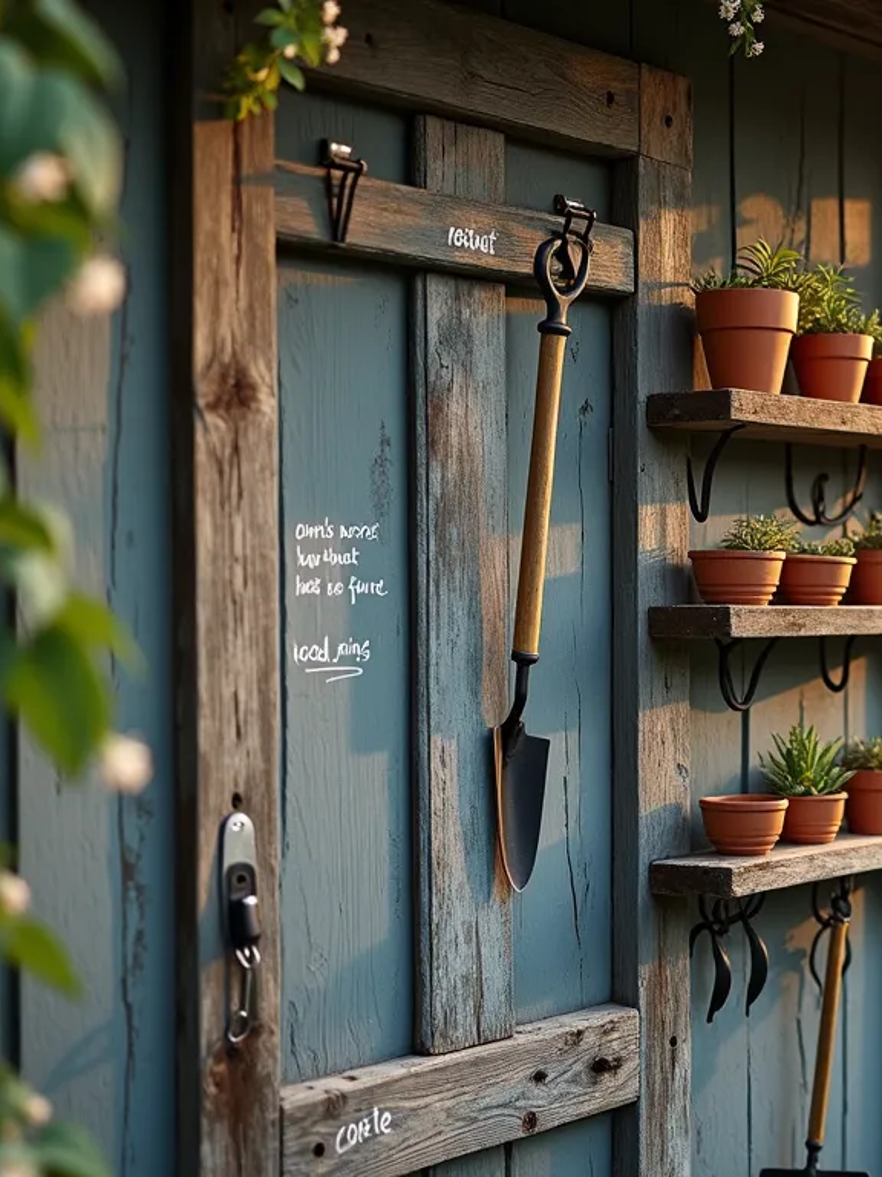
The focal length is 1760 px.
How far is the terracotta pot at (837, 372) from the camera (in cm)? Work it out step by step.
Endpoints: (791, 360), (871, 360)
Actual size ≈ 12.5 cm
Apparent size = 871 - 791 = 80 px
Depth = focal length · actual size / apparent size = 1760 · 12.5 / 80 = 275.0 cm
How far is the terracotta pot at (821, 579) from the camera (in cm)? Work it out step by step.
Endpoints: (780, 580), (850, 579)
Actual size ≈ 10.8 cm
Apparent size = √((850 - 780)² + (580 - 579)²) = 70 px
Depth = focal length · actual size / apparent size = 1760 · 10.8 / 70 = 271.5 cm
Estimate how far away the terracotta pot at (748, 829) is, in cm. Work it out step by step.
Endpoints: (699, 807), (787, 807)
Actual size ≈ 13.0 cm
Apparent size = 787 - 699 = 88 px
Depth = focal length · actual size / apparent size = 1760 · 13.0 / 88 = 260.0 cm
